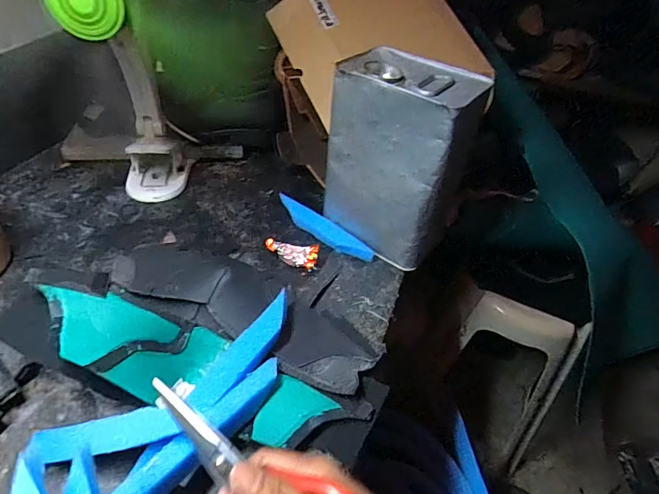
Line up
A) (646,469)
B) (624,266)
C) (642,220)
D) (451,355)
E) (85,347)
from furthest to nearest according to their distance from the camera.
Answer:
(642,220), (624,266), (451,355), (646,469), (85,347)

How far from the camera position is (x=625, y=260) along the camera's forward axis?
3.648ft

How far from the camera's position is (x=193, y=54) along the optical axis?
651 millimetres

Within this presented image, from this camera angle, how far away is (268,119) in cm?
71.8

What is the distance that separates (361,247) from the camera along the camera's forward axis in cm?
57.6

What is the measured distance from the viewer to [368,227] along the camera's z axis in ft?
1.866

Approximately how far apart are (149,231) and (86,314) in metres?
0.231

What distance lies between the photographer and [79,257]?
54.6 centimetres

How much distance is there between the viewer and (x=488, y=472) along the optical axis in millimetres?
1119

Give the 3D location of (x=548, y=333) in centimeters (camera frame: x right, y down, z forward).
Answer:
(41.7, 16.4, 81.5)

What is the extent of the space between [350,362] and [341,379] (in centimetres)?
2.4

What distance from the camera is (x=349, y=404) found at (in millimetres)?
412

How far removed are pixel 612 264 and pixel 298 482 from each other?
1191 mm

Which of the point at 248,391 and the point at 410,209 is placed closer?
the point at 248,391

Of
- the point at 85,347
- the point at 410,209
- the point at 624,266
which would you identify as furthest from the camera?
the point at 624,266

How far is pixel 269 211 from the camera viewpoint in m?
0.636

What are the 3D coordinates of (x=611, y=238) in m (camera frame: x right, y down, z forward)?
(0.731, -0.021, 1.111)

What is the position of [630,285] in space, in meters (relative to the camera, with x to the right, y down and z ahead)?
(0.854, 0.109, 1.214)

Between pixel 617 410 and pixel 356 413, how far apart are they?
1190 millimetres

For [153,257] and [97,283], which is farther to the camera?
[153,257]

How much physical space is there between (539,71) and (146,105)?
1.003m

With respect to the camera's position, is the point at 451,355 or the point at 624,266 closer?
the point at 451,355

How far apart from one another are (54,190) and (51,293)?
34.0 centimetres
